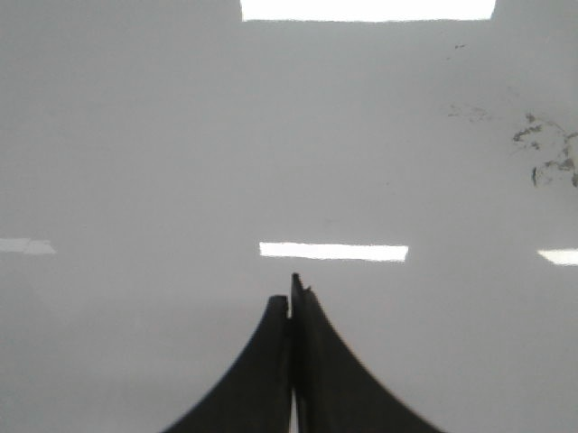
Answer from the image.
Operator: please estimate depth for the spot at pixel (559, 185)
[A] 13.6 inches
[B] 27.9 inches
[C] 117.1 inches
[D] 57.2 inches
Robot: A
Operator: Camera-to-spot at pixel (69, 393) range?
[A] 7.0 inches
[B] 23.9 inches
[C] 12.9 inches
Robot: C
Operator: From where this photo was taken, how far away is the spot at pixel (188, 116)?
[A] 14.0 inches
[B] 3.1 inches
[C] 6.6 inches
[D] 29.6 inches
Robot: A
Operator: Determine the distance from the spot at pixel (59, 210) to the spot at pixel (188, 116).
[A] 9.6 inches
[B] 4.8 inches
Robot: B
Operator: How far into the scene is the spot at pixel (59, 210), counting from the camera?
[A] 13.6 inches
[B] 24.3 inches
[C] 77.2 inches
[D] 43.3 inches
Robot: A
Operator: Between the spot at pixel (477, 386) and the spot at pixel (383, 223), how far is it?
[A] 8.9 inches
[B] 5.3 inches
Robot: B
